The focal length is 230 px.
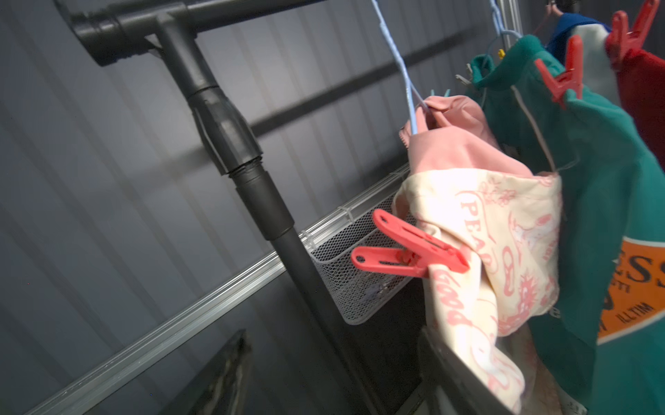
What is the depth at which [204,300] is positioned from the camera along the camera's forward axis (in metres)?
0.350

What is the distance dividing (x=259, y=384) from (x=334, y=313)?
0.308 m

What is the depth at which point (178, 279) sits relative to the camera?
1.095ft

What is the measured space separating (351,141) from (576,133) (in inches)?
12.04

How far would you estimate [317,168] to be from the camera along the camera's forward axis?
16.53 inches

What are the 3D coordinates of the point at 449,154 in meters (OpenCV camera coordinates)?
(0.105, -0.044, 0.209)

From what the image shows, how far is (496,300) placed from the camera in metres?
0.190

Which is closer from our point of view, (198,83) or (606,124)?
(198,83)

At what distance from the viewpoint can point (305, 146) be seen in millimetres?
405

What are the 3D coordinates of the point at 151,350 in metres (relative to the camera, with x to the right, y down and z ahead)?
(-0.244, 0.182, 0.314)

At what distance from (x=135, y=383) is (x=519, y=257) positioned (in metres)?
0.487

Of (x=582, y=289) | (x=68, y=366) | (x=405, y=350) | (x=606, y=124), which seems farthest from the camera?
(x=405, y=350)

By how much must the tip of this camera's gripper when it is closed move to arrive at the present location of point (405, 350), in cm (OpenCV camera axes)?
(17.5, 27.2, 46.4)

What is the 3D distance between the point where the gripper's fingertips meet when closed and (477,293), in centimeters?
13.2

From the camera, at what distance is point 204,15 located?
0.147 m

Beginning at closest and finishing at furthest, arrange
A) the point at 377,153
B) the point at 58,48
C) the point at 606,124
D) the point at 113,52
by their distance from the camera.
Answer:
the point at 113,52 → the point at 606,124 → the point at 58,48 → the point at 377,153

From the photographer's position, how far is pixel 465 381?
0.067 m

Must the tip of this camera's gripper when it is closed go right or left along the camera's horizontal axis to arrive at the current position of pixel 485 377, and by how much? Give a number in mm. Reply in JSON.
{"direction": "right", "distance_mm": 95}

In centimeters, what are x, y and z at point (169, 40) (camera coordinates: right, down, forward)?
(-9.5, -9.1, 13.5)

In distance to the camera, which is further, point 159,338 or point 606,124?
point 159,338

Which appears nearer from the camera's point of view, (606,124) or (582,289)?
(606,124)

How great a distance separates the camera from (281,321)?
1.345 feet

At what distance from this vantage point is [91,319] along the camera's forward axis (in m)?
0.295

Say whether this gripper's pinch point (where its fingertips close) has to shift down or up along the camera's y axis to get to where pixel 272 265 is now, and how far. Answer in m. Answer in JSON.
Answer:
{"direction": "down", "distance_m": 0.039}

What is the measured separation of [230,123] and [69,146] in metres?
0.275

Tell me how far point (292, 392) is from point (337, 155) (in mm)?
419

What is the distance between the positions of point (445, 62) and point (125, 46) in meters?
0.614
